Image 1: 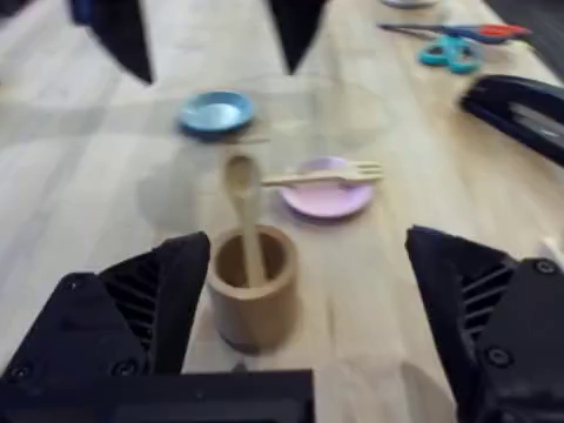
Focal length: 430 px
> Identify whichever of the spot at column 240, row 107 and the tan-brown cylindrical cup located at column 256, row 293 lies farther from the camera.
the spot at column 240, row 107
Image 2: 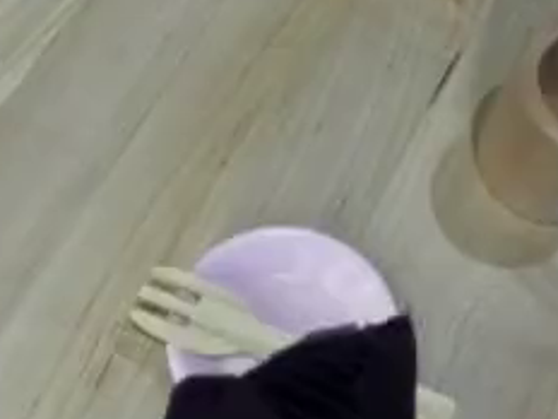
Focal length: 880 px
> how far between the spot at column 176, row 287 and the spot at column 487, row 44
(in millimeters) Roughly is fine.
Close to 167mm.
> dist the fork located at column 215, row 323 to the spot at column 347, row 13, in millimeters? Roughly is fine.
They're about 147mm apart.
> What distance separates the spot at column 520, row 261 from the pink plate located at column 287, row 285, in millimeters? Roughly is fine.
I'd say 91mm.
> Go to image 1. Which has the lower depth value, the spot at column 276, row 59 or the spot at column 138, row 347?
Going with the spot at column 138, row 347.
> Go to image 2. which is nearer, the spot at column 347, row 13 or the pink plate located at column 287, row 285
The pink plate located at column 287, row 285 is the nearer one.
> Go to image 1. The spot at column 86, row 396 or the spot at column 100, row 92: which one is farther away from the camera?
The spot at column 100, row 92 is the more distant one.
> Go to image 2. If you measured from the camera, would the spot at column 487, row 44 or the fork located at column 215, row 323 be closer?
It's the fork located at column 215, row 323.
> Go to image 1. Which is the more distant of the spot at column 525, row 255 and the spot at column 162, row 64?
My answer is the spot at column 162, row 64.
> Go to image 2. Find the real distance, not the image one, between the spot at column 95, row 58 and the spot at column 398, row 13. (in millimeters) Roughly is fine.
They're about 122mm apart.
